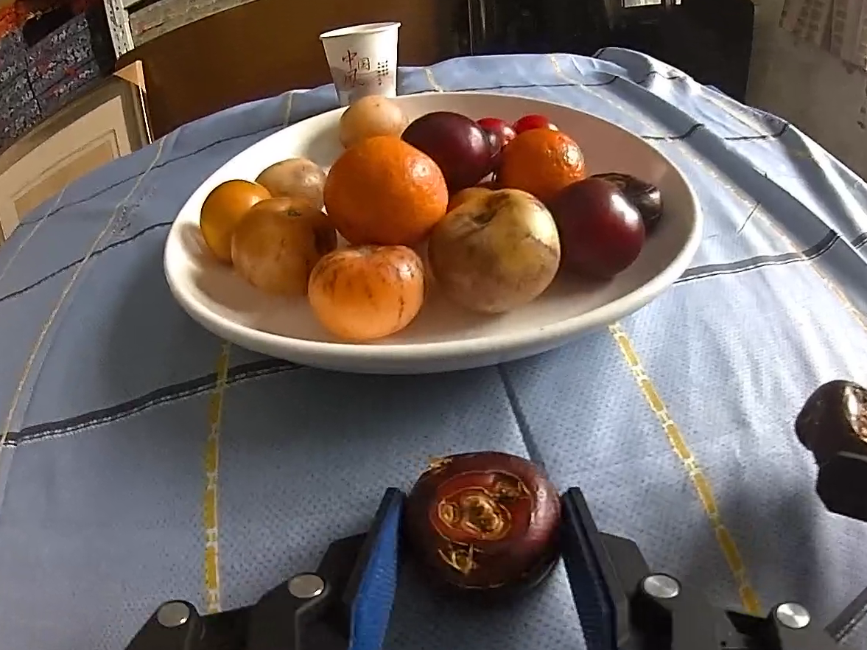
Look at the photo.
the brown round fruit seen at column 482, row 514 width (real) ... 3.8 cm
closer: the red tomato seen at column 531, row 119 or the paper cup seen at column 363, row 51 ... the red tomato
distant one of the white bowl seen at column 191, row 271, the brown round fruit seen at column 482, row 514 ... the white bowl
